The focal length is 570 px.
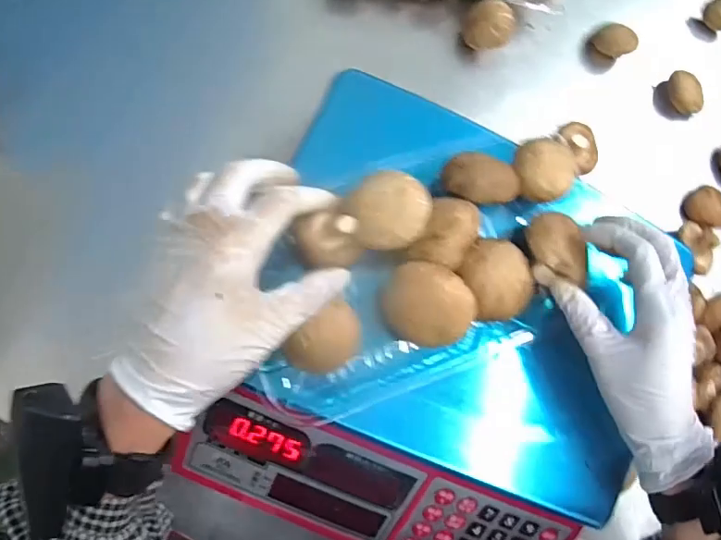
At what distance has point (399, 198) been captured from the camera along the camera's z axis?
31.3 centimetres

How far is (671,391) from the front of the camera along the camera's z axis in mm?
280

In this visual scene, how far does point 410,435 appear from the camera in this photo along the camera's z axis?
0.356 meters

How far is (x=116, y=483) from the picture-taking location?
0.237 m

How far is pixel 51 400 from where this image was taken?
216 mm

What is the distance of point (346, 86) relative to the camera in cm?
36.5

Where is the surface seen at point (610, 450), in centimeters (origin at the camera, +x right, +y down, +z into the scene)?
(17.6, 12.1, 35.4)

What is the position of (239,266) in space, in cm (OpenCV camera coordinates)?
(-5.6, -0.2, 26.3)

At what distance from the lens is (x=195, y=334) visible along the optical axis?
251 millimetres

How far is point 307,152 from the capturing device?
1.160ft

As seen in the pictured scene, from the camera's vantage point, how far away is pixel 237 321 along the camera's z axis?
0.262 meters

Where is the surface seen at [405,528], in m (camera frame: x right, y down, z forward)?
(0.033, 0.183, 0.375)
